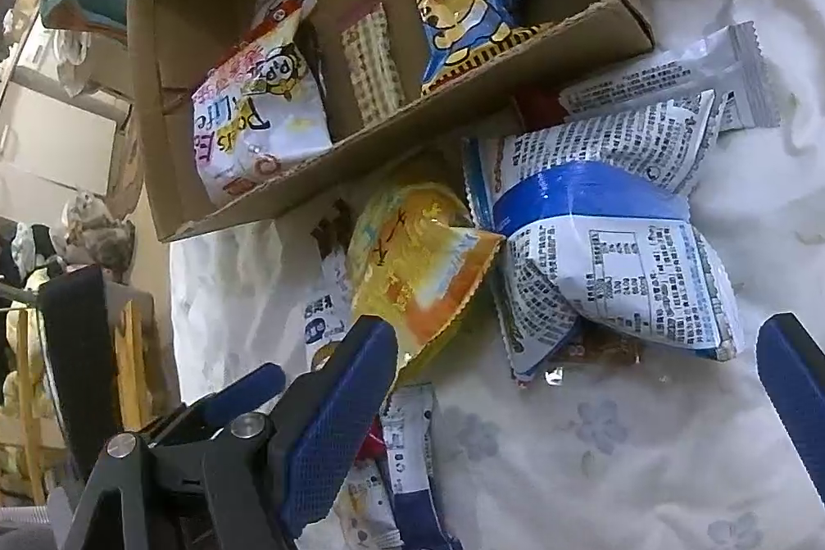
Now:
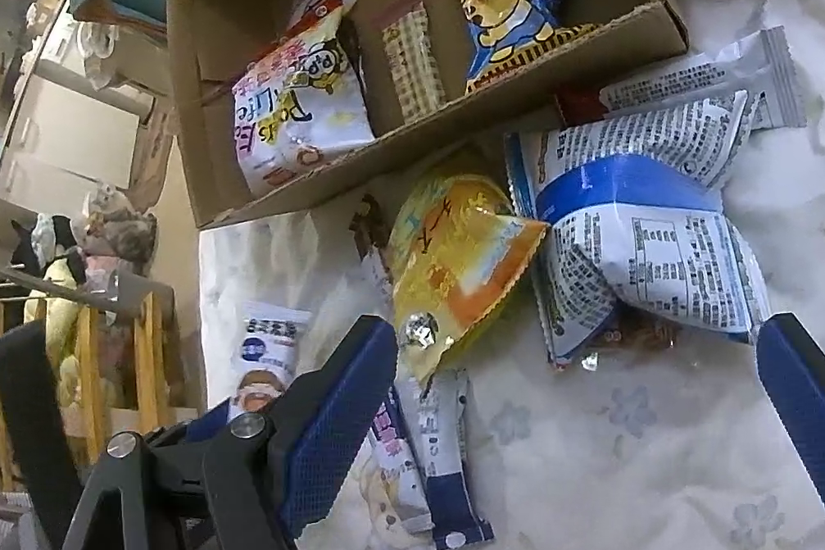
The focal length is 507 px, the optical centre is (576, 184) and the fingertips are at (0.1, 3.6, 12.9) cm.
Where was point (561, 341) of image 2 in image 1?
[521, 358]
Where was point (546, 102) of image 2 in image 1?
[505, 105]
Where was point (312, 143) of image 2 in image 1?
[270, 152]
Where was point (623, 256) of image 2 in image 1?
[580, 271]
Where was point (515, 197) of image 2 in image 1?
[473, 205]
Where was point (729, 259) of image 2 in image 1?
[696, 271]
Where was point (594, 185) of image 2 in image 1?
[549, 195]
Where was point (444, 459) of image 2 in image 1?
[410, 476]
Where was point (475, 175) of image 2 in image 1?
[432, 184]
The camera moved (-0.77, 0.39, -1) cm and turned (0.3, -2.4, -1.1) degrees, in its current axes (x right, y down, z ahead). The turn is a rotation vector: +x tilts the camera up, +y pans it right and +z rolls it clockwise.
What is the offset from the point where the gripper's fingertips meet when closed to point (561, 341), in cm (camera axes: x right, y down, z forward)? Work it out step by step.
Match in image 1: (521, 358)
Lens distortion: too large to triangulate
Depth ≈ 18.3 cm
Right of the camera ≈ -0.6 cm
Down from the camera ≈ 5.9 cm
From the fingertips = (right, down, depth) − fingertips = (-0.6, 5.9, 18.3) − (0.1, 3.6, 12.9) = (-0.7, 2.3, 5.4) cm
Between the fingers? no
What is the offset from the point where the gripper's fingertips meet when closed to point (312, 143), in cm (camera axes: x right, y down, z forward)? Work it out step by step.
Match in image 1: (270, 152)
Lens distortion: too large to triangulate
Depth ≈ 24.8 cm
Right of the camera ≈ -14.3 cm
Down from the camera ≈ -2.2 cm
From the fingertips = (right, down, depth) − fingertips = (-14.3, -2.2, 24.8) − (0.1, 3.6, 12.9) = (-14.4, -5.8, 11.9) cm
Between the fingers? no
